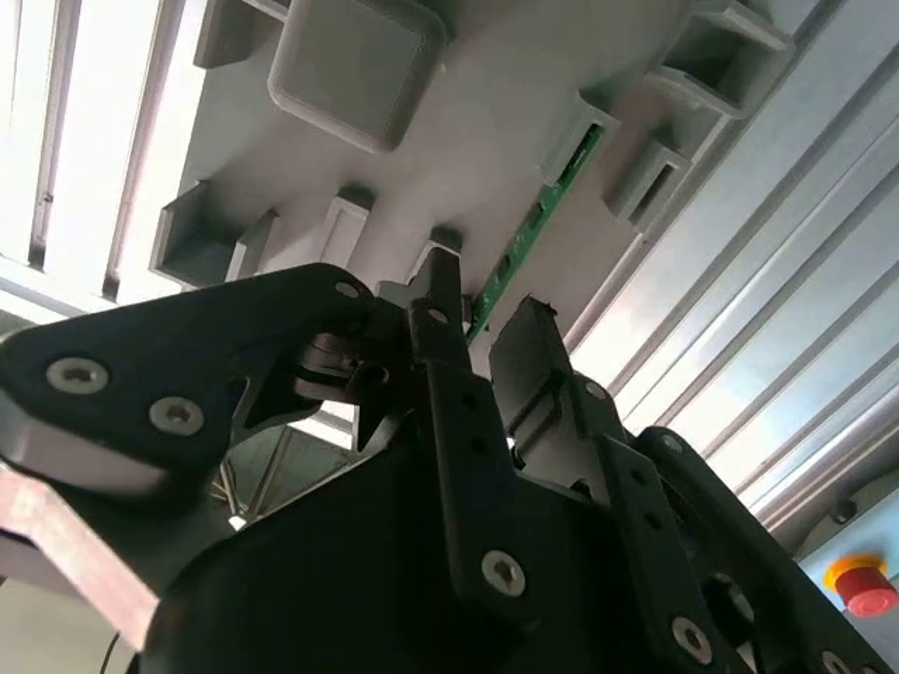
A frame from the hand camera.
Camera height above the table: 0.258m
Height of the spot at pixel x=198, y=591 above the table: 0.224m
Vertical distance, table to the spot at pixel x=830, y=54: 0.000m
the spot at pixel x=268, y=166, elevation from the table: 0.000m
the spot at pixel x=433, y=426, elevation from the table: 0.193m
